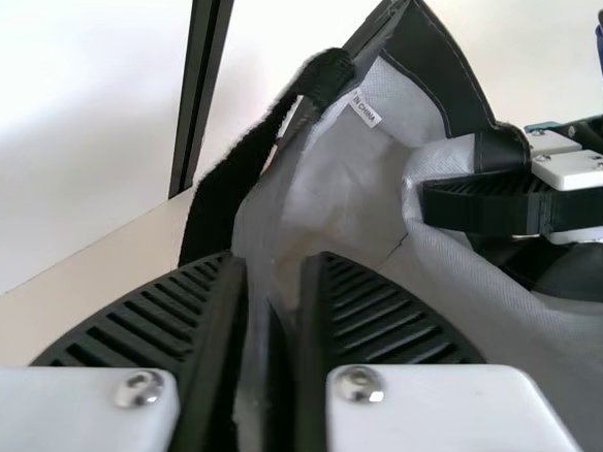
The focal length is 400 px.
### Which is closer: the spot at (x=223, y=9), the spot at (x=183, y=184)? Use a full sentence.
In the comparison between the spot at (x=223, y=9) and the spot at (x=183, y=184), the closer to the camera is the spot at (x=223, y=9).

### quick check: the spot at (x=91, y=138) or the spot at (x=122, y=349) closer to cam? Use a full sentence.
Between the spot at (x=122, y=349) and the spot at (x=91, y=138), the nearer to the camera turns out to be the spot at (x=122, y=349).

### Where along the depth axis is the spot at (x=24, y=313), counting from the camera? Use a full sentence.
From where the picture was taken, the spot at (x=24, y=313) is about 0.392 m away.

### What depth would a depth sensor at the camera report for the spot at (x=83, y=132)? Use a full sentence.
In this image, the depth of the spot at (x=83, y=132) is roughly 0.334 m.

